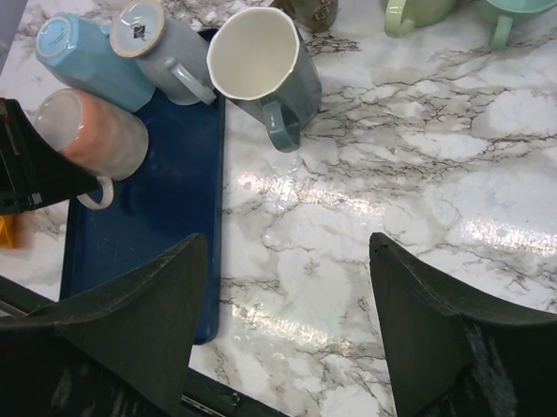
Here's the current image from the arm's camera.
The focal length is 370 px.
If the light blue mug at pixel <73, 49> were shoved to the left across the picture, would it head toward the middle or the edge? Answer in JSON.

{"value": "the edge"}

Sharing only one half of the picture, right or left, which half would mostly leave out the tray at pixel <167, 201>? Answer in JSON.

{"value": "right"}

